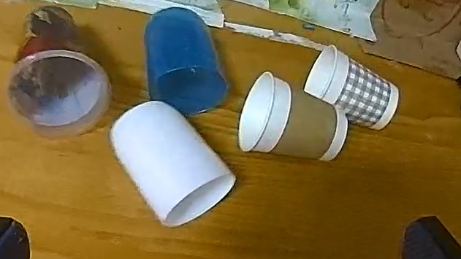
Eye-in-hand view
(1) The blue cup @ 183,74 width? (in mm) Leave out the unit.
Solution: 64
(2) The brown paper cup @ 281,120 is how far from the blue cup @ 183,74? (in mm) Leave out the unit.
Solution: 92
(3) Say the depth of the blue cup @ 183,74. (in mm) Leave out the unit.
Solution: 388
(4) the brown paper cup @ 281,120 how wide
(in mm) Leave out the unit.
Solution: 57
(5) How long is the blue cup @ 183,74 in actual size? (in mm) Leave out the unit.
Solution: 107
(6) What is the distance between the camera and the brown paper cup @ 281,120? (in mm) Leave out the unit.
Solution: 370
